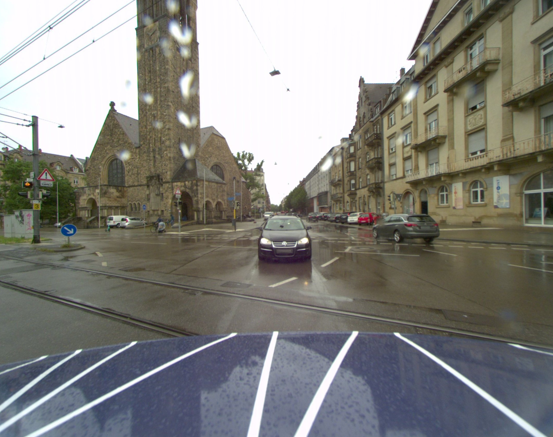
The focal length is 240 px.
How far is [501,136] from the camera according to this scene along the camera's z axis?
53.5ft

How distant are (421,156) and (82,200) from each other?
5067 cm

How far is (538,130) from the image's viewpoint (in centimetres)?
1398

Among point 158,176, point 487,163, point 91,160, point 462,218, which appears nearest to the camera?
point 487,163

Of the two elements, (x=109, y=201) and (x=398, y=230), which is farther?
(x=109, y=201)

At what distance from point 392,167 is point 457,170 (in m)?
11.7

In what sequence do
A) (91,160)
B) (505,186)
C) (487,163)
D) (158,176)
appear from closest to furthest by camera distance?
(505,186) → (487,163) → (158,176) → (91,160)

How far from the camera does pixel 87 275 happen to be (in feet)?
22.3

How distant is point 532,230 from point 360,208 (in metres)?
29.2

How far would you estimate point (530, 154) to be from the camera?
44.7 ft

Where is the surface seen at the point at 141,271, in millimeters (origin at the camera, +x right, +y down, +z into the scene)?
(-4022, 1576, 7047)

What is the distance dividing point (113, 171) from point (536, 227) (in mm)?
54875

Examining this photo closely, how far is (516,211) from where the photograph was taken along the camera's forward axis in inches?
605

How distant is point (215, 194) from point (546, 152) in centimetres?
3477

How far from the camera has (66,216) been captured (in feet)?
148

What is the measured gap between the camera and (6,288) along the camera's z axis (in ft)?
19.0

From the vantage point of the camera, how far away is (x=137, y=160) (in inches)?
1579

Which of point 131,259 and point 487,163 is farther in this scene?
point 487,163

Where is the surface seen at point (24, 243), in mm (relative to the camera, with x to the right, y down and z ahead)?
(-16025, 1585, 14971)

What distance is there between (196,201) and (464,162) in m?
31.1

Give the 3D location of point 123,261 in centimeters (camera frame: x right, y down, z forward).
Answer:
(-573, 160, 882)

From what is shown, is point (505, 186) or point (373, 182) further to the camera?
point (373, 182)

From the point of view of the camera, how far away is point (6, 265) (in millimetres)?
8509
